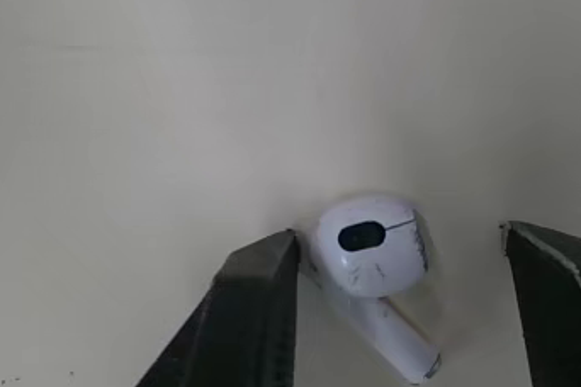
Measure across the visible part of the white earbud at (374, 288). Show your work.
True size ≈ 2.4 cm
Edge pixels: (359, 199), (386, 358)
Size in pixels = sqrt((386 - 359)^2 + (358 - 199)^2) = 161 px
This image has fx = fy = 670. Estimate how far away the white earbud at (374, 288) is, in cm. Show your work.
Distance from the camera = focal length * true size / size in pixels = 670 * 2.4 / 161 = 10.0 cm
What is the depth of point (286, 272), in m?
0.081
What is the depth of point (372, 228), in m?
0.095
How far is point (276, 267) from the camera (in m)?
0.080
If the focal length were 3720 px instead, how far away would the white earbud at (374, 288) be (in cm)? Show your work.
Distance from the camera = focal length * true size / size in pixels = 3720 * 2.4 / 161 = 55.5 cm
